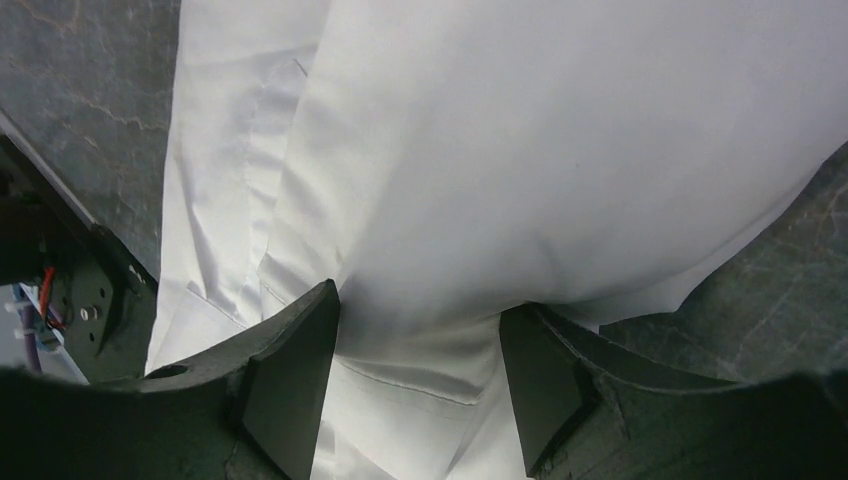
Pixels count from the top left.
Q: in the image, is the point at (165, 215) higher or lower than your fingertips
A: higher
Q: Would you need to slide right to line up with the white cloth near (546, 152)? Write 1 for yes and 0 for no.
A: 1
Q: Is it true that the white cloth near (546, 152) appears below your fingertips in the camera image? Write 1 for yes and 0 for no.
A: 0
